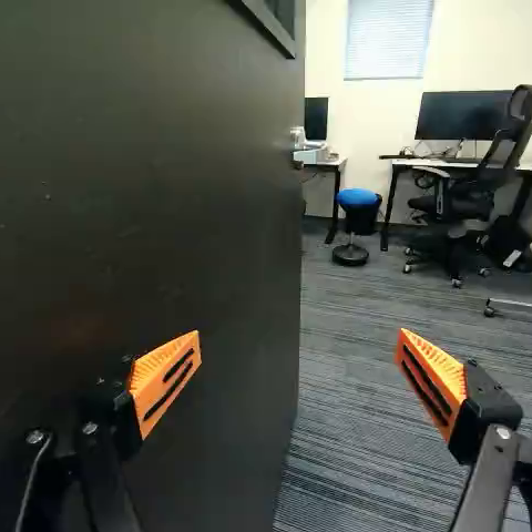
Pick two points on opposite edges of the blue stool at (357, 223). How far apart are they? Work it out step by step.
True size ≈ 60.6 cm
Edge pixels: (354, 265), (360, 188)
Size in pixels = √((360 − 354)² + (265 − 188)²) = 77 px
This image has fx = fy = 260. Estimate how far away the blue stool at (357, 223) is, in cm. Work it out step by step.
Depth = focal length × true size ÷ size in pixels = 260 × 60.6 ÷ 77 = 204.6 cm
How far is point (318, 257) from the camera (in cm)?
239.5
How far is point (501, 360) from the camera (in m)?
1.307
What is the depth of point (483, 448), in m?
0.095
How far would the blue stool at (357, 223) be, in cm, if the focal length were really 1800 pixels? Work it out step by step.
Depth = focal length × true size ÷ size in pixels = 1800 × 60.6 ÷ 77 = 1416.6 cm
